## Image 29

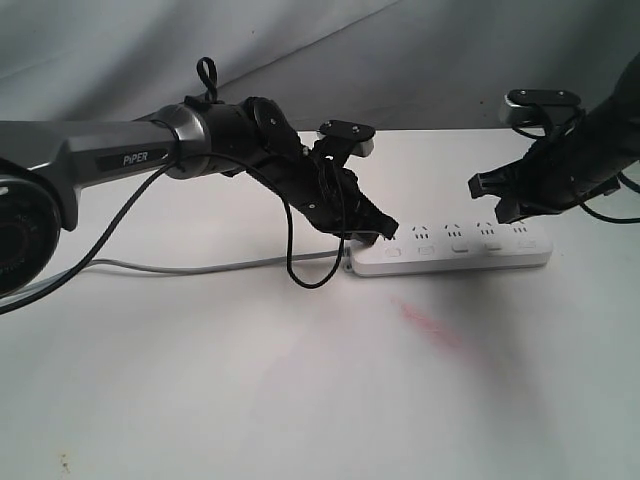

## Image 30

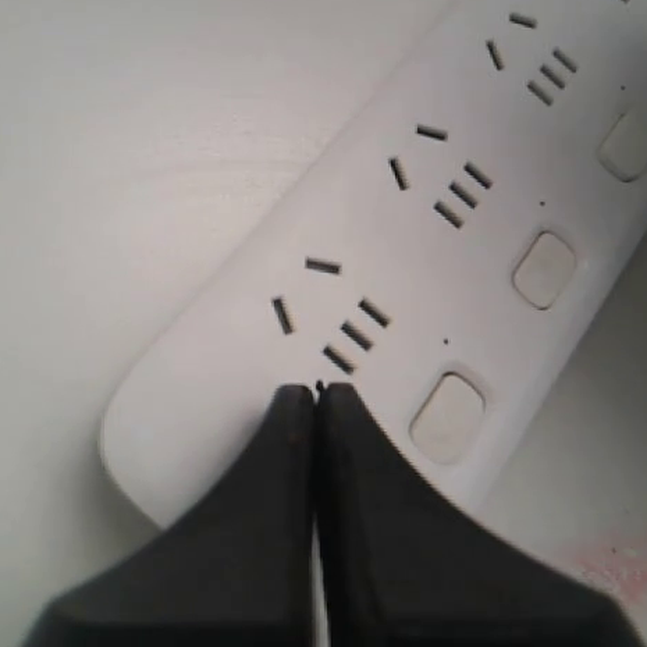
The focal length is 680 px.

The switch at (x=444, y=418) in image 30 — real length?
1.8 cm

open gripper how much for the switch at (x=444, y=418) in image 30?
1.2 cm

